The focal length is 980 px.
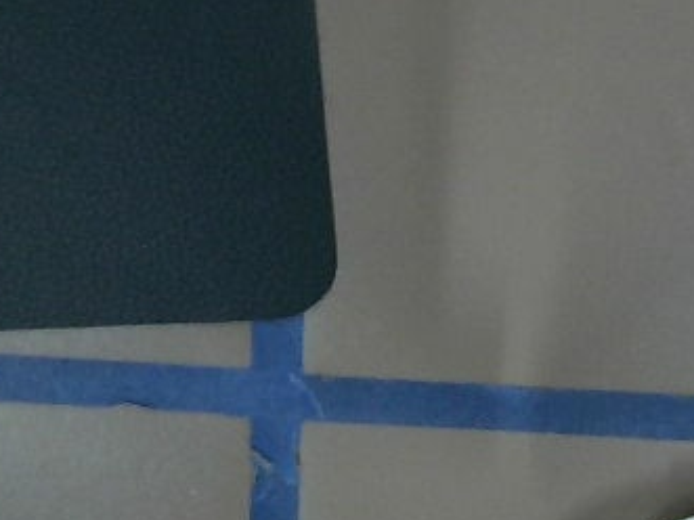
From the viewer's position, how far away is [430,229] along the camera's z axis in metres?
0.181

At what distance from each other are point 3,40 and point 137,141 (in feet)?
0.091

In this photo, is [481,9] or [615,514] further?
[615,514]

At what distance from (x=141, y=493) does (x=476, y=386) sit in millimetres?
71

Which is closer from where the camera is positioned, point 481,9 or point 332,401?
point 481,9

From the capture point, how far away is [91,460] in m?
0.201

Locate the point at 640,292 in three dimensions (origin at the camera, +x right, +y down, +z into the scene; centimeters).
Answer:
(5.6, 0.6, 18.0)

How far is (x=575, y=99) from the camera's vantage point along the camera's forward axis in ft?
0.563

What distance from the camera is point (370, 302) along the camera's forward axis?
186mm

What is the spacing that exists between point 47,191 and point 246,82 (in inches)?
1.64

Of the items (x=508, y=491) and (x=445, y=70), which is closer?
(x=445, y=70)

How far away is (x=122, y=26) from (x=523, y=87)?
70 millimetres

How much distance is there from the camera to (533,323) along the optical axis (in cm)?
18.4

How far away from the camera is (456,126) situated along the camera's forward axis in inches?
6.90

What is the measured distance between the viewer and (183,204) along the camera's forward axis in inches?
7.20

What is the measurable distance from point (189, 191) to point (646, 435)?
3.92 inches

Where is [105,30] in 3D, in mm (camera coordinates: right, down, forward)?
(-41, -40, 176)

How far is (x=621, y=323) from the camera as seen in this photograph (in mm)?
182

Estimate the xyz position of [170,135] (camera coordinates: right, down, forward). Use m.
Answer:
(-0.031, -0.022, 0.179)

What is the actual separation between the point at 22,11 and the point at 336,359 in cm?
8.3

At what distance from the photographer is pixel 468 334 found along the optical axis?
0.186 m
